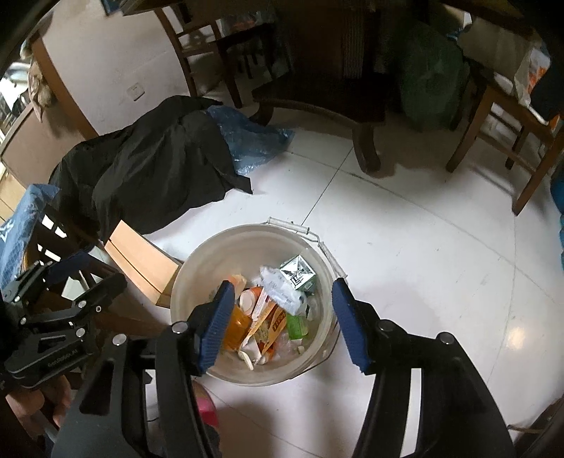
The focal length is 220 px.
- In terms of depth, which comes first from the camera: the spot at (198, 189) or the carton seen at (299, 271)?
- The carton seen at (299, 271)
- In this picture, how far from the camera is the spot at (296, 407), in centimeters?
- 37.6 centimeters
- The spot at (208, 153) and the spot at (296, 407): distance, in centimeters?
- 73.2 centimeters
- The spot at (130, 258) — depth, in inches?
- 13.6 inches
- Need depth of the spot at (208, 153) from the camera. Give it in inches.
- 23.8 inches
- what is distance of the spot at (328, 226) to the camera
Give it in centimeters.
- 58.6 centimeters
